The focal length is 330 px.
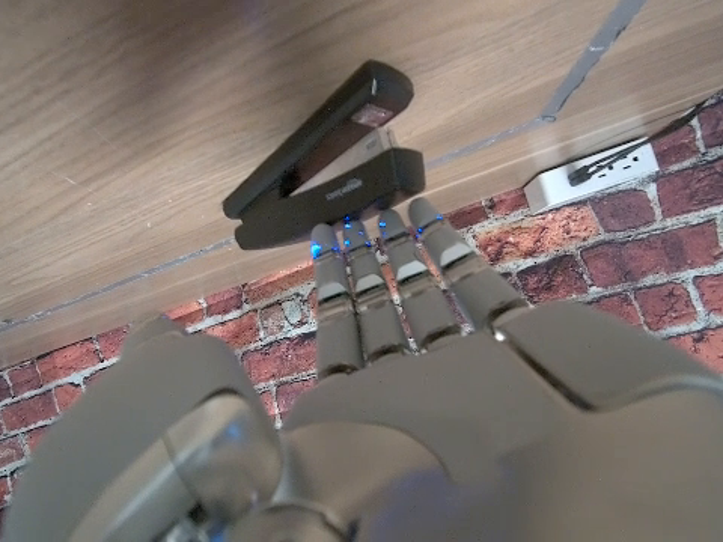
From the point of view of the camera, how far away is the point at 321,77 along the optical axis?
0.157 m

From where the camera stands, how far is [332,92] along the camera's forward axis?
0.559 feet

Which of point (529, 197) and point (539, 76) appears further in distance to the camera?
point (529, 197)

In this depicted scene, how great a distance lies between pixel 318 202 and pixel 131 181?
0.109m

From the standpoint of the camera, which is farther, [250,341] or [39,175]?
[250,341]

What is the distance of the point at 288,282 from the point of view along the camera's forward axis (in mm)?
618

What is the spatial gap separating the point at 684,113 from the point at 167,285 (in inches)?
27.07

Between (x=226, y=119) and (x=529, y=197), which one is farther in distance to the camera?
(x=529, y=197)

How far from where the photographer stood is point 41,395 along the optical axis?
73.8 centimetres

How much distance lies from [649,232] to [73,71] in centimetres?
66.6

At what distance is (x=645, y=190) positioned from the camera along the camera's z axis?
0.531m

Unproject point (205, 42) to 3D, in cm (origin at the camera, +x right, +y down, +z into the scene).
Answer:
(-5.7, -7.6, 12.0)

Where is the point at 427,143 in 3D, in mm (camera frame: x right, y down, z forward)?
(50, -92, 270)

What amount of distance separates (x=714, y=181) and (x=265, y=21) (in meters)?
0.649

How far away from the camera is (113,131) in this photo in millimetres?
145

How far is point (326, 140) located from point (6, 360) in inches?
35.91

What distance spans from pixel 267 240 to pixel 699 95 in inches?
18.71

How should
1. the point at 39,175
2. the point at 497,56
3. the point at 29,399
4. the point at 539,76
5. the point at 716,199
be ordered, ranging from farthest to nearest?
the point at 29,399, the point at 716,199, the point at 539,76, the point at 497,56, the point at 39,175

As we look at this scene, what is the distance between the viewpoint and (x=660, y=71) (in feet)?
0.923

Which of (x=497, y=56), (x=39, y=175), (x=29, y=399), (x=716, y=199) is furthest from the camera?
(x=29, y=399)

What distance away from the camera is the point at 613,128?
0.399 m

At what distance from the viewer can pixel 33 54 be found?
4.04 inches

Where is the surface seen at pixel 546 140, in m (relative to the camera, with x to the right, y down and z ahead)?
(0.190, -0.124, 0.364)
